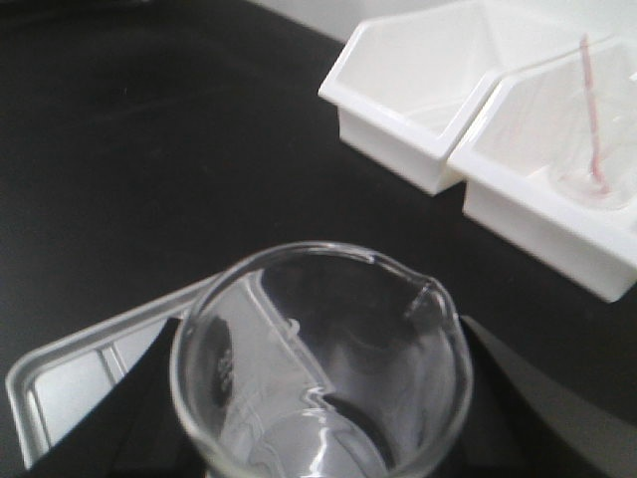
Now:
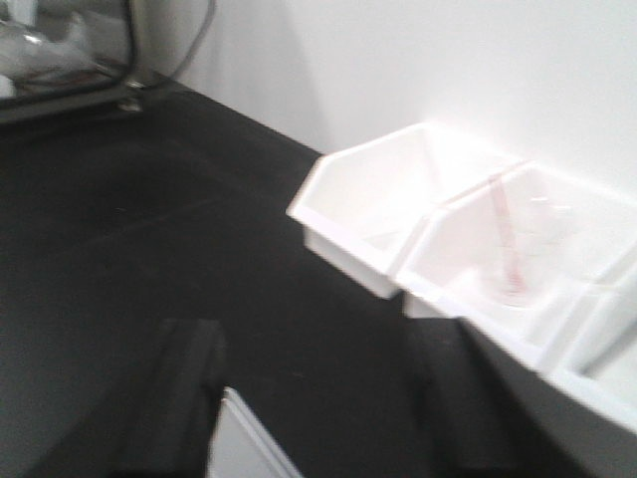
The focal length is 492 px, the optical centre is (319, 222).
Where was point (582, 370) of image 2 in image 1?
out of view
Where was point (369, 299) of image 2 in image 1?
[417, 196]
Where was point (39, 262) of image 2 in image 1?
[27, 141]
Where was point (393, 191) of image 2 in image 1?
[445, 79]
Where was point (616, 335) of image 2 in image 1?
out of view
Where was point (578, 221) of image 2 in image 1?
out of view
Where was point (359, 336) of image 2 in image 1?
[403, 232]
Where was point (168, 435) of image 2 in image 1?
on the gripper
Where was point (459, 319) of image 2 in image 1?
on the gripper
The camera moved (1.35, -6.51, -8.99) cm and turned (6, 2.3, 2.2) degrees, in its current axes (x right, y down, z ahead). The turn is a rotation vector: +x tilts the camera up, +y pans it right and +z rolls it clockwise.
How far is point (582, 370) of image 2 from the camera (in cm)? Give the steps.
In image 1: out of view, so can't triangulate
Depth by eye ≈ 42.8 cm
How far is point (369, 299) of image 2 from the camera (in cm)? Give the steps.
In image 1: (417, 196)
Lens distortion: small
With the camera's turn undone = (417, 196) rotated by (-6, -2.3, -2.2) degrees = (396, 244)
Disparity in y = 244 - 299 = -55 px
Pixels from centre = 244 - 222 = 22 px
Depth = (focal length · move down - pixels from centre · move ahead) / disparity = (492 · (-6.51) - 22 · (-8.99)) / (-55) = (-3202.92 - (-197.78)) / (-55) = -3005.14 / (-55) = 54.6 cm
